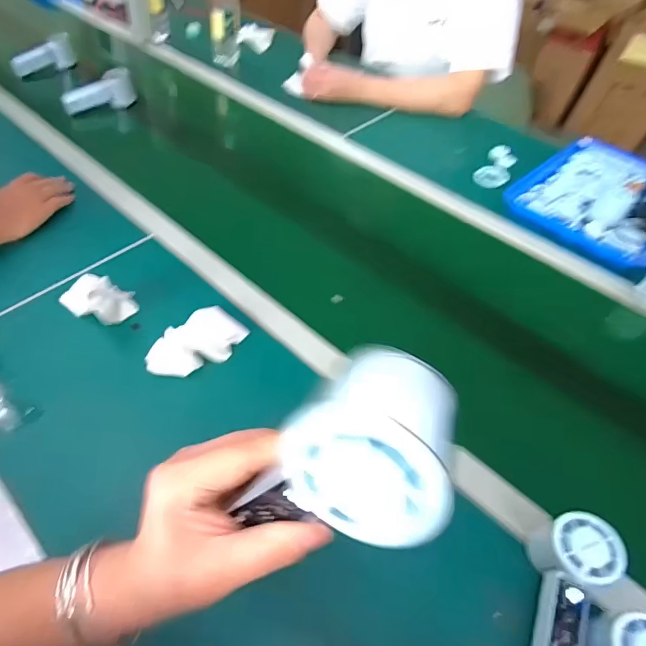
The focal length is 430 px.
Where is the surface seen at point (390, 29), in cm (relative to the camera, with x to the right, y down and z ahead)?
(16.3, -75.2, 115.6)

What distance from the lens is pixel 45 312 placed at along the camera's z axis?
0.549 m

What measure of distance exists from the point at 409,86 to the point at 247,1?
162.7 cm

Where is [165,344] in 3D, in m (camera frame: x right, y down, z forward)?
(-0.201, 0.028, 0.524)

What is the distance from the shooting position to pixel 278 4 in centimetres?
225.7

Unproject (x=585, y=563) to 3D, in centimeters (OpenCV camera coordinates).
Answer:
(22.5, 21.0, 40.0)

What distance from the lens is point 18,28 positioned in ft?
5.818

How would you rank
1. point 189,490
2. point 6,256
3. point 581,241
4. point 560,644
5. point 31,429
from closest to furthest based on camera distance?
point 189,490
point 560,644
point 31,429
point 6,256
point 581,241

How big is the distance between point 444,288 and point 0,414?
60.5 centimetres

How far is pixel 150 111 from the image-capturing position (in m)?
1.353

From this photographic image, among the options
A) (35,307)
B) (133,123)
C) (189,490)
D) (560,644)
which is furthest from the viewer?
(133,123)

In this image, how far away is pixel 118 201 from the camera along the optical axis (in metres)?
0.696

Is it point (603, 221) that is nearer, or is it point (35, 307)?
point (35, 307)

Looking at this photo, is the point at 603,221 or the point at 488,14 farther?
the point at 488,14

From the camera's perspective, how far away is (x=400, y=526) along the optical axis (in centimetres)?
15.7

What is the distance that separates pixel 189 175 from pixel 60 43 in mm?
434

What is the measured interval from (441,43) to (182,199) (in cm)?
73.0

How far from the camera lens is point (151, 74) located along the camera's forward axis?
1.301 metres

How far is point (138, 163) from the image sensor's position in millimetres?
1050

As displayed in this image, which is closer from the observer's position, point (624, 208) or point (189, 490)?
point (189, 490)

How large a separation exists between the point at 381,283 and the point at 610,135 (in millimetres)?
2387

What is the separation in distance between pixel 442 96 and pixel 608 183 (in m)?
0.397

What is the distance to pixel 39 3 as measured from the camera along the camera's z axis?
1440 millimetres
